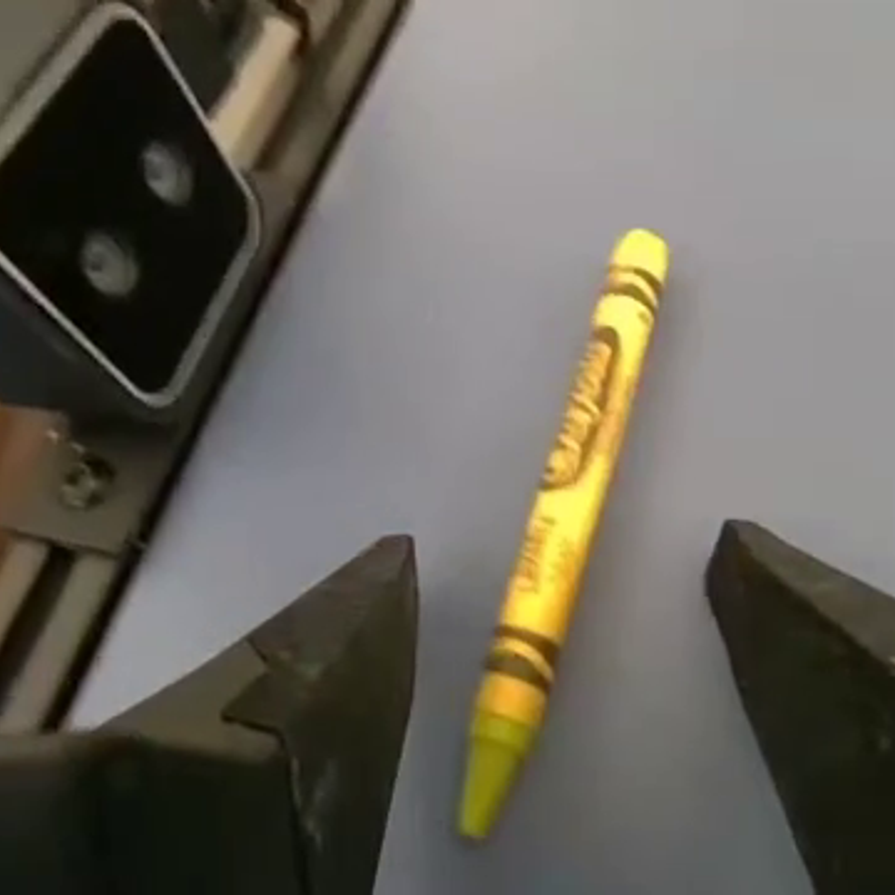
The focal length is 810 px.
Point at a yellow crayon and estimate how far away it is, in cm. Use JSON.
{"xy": [555, 508], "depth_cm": 10.4}
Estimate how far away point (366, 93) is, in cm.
16.1
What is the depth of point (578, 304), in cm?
12.9
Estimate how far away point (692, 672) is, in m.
0.101
